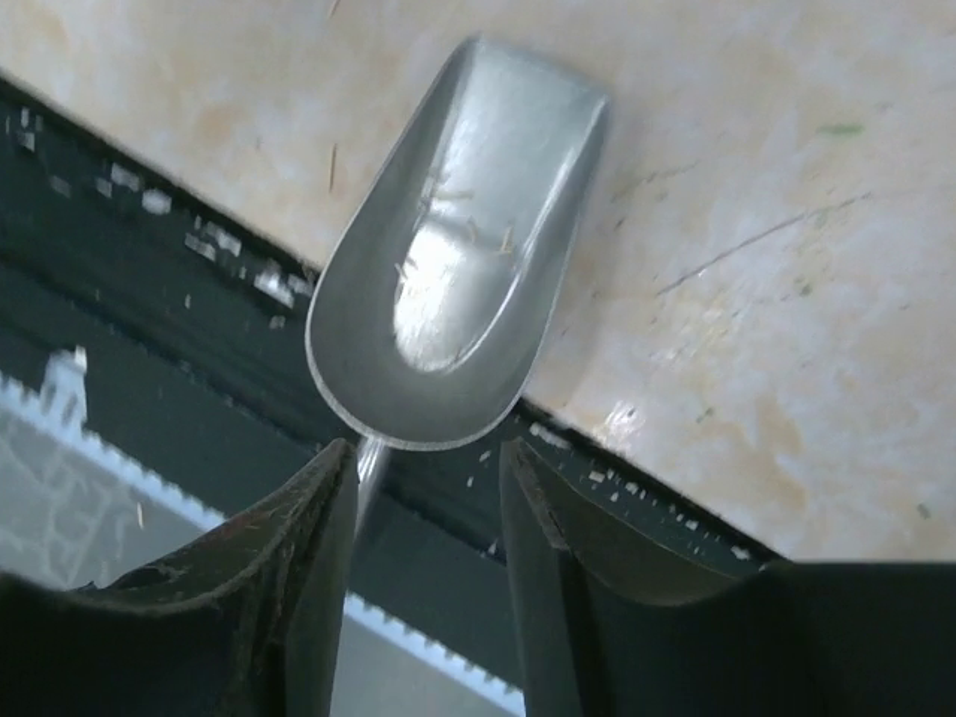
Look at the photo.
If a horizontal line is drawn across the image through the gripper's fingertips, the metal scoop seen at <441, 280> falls above it.
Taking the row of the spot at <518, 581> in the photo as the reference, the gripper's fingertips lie above it.
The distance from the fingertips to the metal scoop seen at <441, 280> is 0.122 metres.
